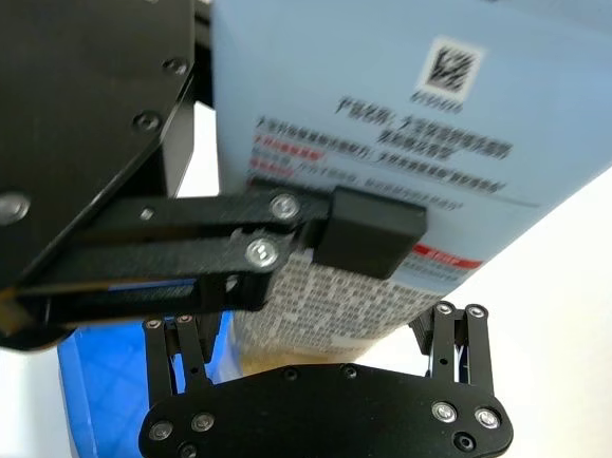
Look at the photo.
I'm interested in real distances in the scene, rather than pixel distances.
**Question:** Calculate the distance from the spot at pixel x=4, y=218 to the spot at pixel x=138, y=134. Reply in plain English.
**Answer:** About 0.027 m, straight-line.

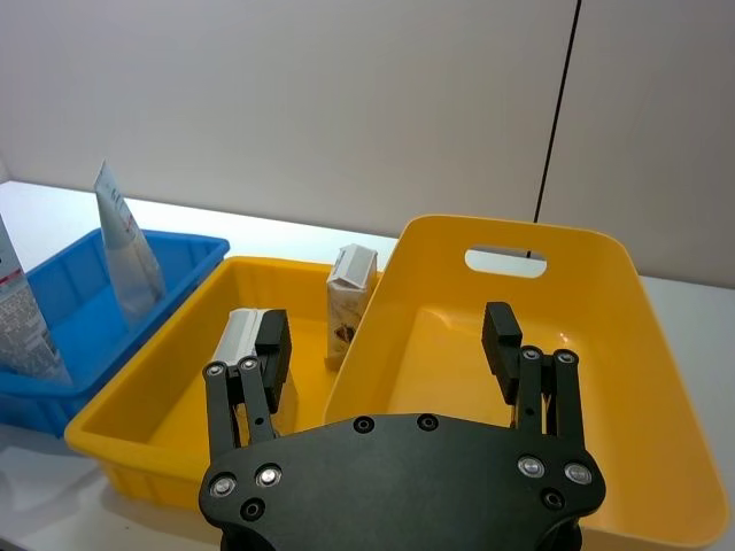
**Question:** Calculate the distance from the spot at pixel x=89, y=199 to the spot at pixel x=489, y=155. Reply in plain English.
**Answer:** About 0.662 m, straight-line.

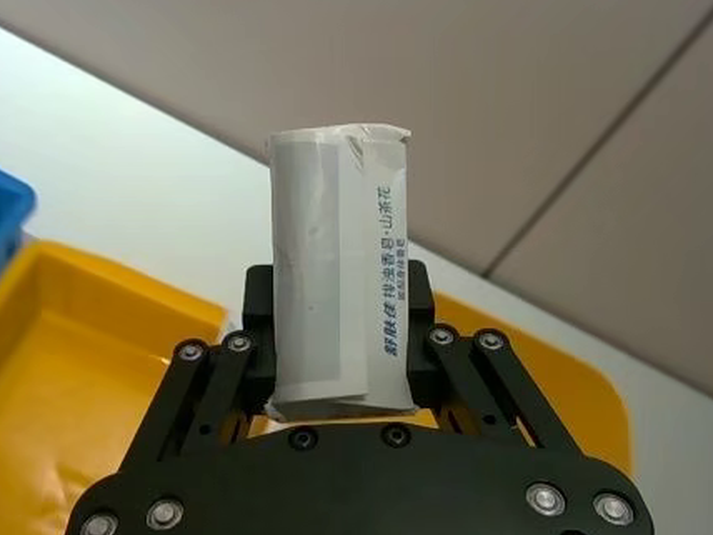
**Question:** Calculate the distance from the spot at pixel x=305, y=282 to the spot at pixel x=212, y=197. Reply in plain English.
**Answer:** About 0.393 m, straight-line.

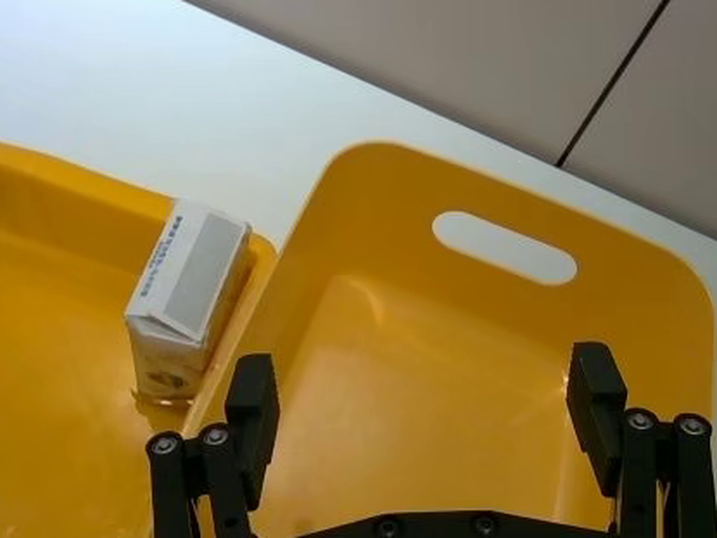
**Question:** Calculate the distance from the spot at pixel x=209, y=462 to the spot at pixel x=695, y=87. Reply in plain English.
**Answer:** About 0.353 m, straight-line.

